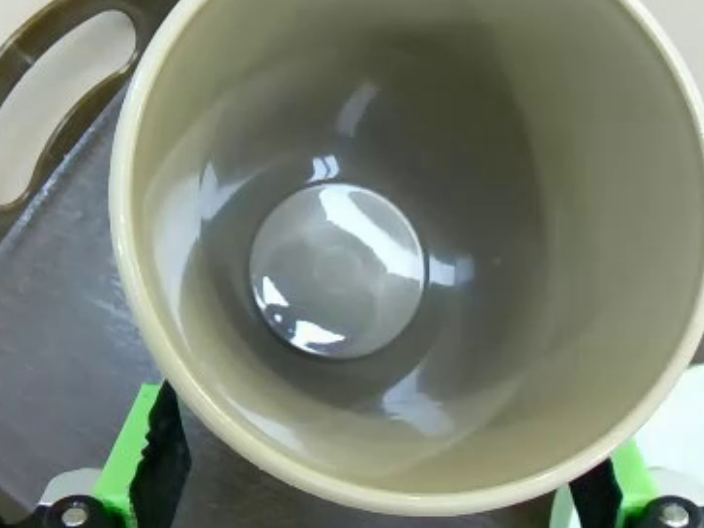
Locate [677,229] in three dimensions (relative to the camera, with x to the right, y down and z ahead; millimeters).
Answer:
(52, -5, 105)

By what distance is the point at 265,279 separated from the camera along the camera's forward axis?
194 millimetres

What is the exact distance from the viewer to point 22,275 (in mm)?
245

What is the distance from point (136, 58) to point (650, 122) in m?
0.204

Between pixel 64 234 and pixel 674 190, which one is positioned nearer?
pixel 674 190

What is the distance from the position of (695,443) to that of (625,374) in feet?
0.522

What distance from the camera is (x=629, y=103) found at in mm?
110

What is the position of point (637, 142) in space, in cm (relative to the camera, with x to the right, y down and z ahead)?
(4.9, -2.0, 11.3)

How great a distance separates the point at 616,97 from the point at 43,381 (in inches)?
8.55

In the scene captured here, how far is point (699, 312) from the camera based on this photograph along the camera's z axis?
96mm

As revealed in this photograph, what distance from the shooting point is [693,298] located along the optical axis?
0.097 m

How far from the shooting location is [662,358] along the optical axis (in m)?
0.098

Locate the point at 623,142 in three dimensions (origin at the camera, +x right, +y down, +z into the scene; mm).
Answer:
(48, -21, 116)

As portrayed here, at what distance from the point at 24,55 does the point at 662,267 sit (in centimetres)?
24.2

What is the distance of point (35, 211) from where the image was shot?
9.72 inches

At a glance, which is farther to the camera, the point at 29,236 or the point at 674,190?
the point at 29,236

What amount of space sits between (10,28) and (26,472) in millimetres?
176

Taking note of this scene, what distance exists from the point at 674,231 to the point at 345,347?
10.6cm

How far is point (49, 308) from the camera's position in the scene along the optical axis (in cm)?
24.4

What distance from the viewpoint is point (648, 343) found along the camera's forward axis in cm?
10.4
